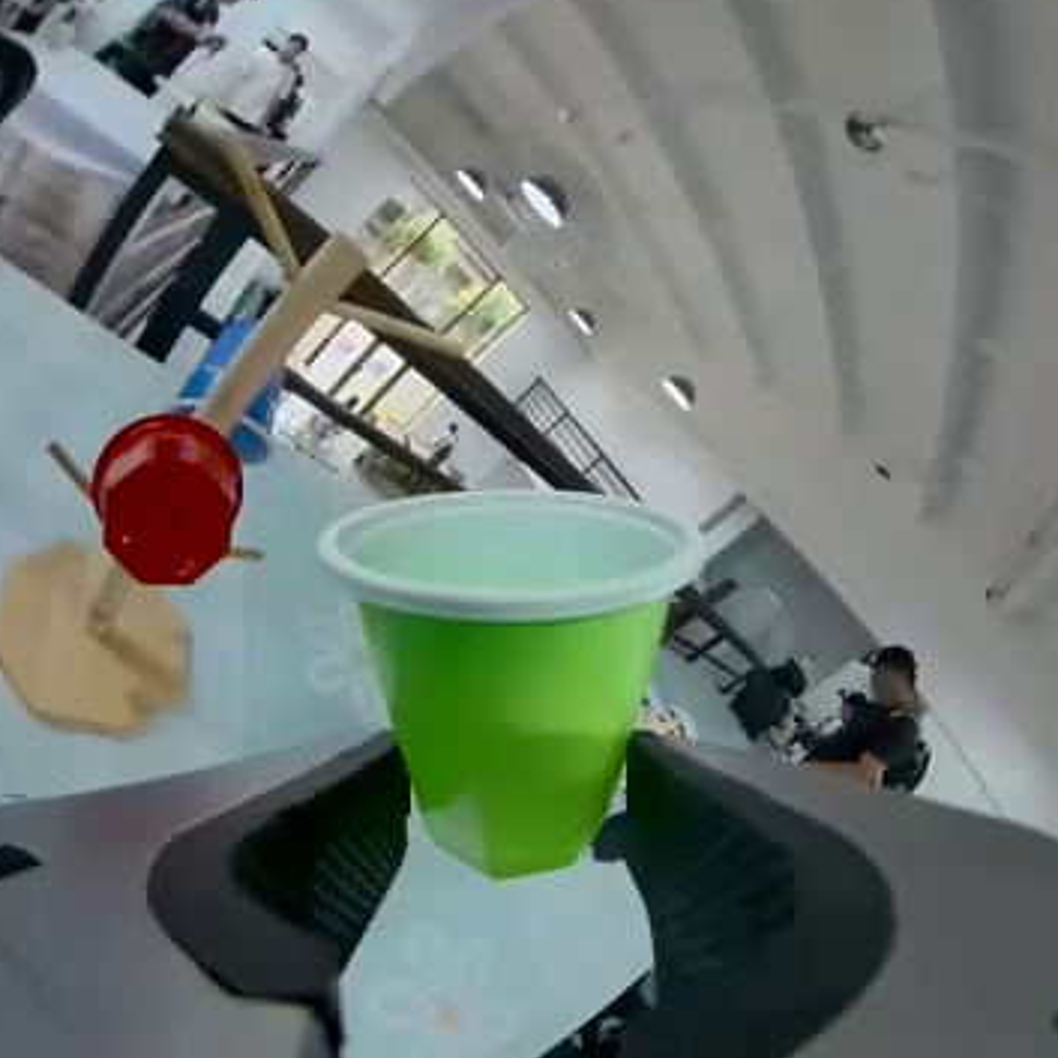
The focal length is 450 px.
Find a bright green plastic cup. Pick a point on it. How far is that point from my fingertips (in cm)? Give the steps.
Where the fingertips would meet: pixel (491, 725), depth: about 10.7 cm
Bright green plastic cup: pixel (517, 609), depth: about 6.7 cm
Forward = object depth - fingertip depth = 6.7 - 10.7 = -4.0 cm
Right of the fingertips: about 0.7 cm
Down from the fingertips: about -3.8 cm
Straight-line distance = sqrt(forward^2 + right^2 + down^2) = sqrt((-4.0)^2 + 0.7^2 + (-3.8)^2) = 5.6 cm
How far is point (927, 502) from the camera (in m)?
4.159
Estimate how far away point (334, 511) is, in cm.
66.5
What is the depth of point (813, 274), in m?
3.465
